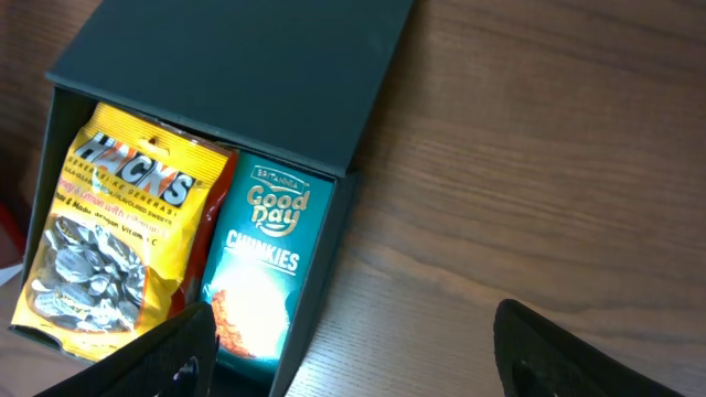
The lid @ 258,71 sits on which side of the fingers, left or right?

left

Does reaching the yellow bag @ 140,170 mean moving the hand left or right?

left

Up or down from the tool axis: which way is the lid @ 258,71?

up

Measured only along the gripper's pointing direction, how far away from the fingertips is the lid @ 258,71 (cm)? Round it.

16

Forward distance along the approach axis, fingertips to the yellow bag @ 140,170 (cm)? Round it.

15

